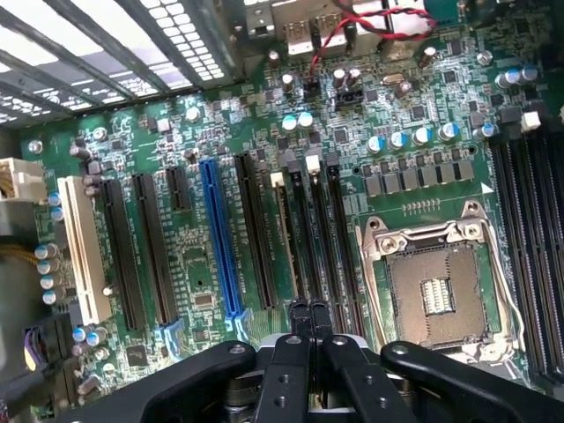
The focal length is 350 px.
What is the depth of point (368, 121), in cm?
19.9
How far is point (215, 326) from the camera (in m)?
0.207
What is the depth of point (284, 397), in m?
0.077
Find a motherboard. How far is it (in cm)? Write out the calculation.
Pixel: (204, 209)
Opposite edges: (39, 264), (510, 200)
Apparent size = √((510 - 39)² + (264 - 200)²) = 475 px
Physical size ≈ 27.3 cm
Depth = focal length · physical size / apparent size = 350 · 27.3 / 475 = 20.1 cm
